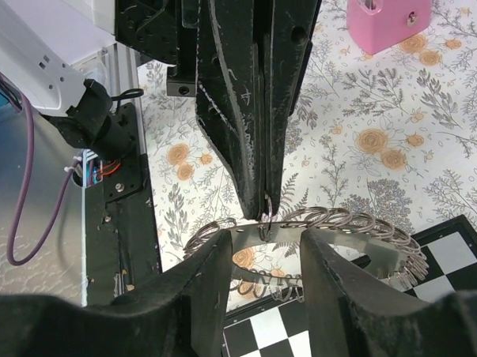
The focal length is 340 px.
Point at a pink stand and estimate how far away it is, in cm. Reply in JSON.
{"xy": [381, 25], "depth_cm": 49.4}
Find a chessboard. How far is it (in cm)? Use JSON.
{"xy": [265, 345], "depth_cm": 37.6}
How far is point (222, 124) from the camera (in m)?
0.193
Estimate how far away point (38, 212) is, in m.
0.599
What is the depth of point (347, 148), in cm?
47.3
